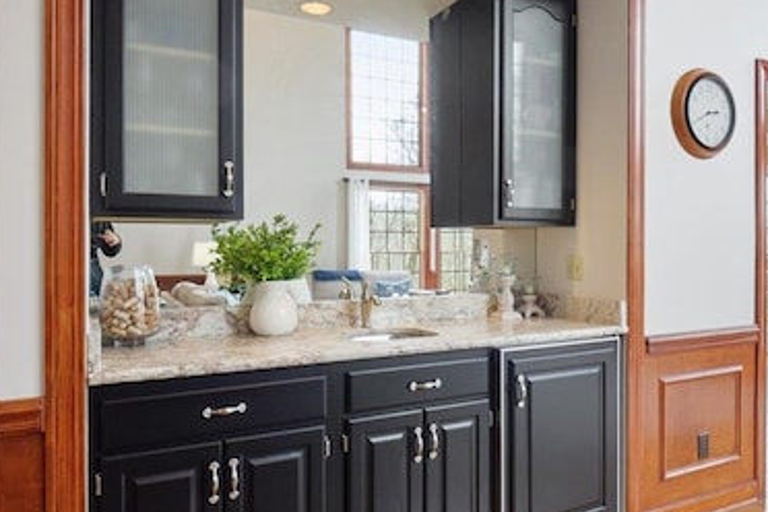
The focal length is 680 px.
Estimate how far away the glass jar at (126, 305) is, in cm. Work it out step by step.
Edges: (129, 267), (129, 344)
Actual span ≈ 25.3 cm
Span in the image = 344 − 267 = 77 px
Depth = focal length × actual span / span in the image = 680 × 25.3 / 77 = 223.4 cm
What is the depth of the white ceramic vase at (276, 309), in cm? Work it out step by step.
Edges: (273, 281), (273, 337)
Actual span ≈ 21.0 cm
Span in the image = 337 − 281 = 56 px
Depth = focal length × actual span / span in the image = 680 × 21.0 / 56 = 255.0 cm
